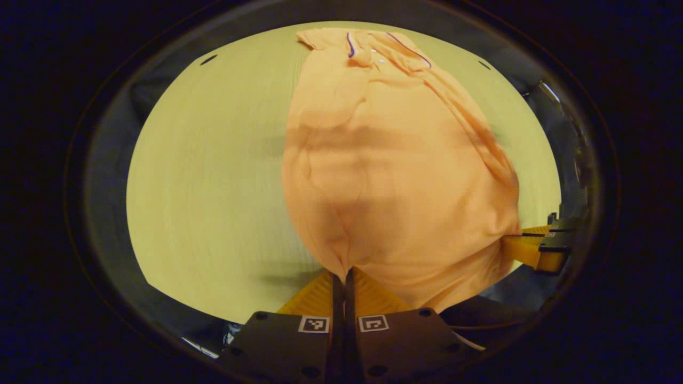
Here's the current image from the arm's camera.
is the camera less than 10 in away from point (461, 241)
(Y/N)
Y
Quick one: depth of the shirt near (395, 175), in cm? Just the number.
13.8
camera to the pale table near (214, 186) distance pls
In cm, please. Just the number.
14.3
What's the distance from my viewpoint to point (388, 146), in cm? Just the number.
13.9
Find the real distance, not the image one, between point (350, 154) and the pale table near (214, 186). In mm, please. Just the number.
144
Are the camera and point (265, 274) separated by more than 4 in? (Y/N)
Y
